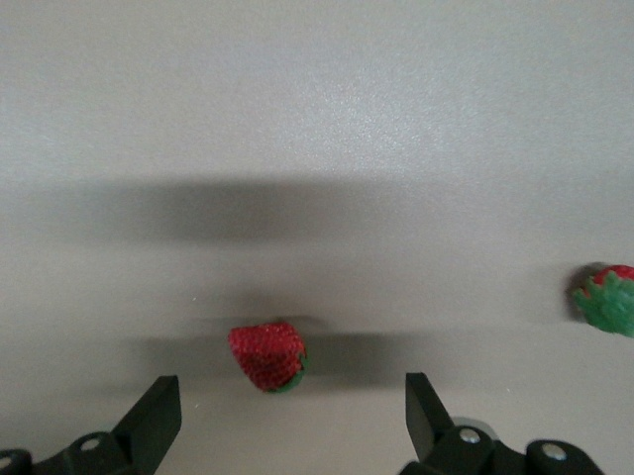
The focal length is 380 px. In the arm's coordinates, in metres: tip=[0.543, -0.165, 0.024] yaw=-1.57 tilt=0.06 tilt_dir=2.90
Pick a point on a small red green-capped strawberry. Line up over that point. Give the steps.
Small red green-capped strawberry: pixel (269, 351)
Where the gripper would land: (296, 359)
Offset right in the image ~ -0.012 m
Offset up in the image ~ 0.005 m
Image right, in the arm's axes = (cos(yaw), sin(yaw)) = (cos(-1.57), sin(-1.57)) = (0.001, -1.000)
Image up, in the arm's axes = (-sin(yaw), cos(yaw)) = (1.000, 0.001)
Move = offset right * image right + offset up * image up = -0.012 * (0.001, -1.000) + 0.005 * (1.000, 0.001) = (0.005, 0.012) m
New position = tip + move = (0.543, -0.165) + (0.005, 0.012) = (0.548, -0.153) m
Distance to move = sqrt(0.005**2 + 0.012**2) = 0.013 m
Already lined up (within 0.02 m)? 0.013 < 0.02, so yes
